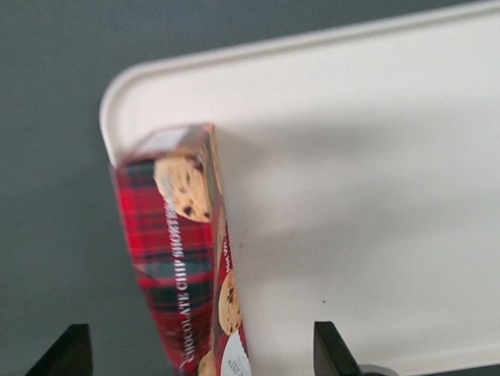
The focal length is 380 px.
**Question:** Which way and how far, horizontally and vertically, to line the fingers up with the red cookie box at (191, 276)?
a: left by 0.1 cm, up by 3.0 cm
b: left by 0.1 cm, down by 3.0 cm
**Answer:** a

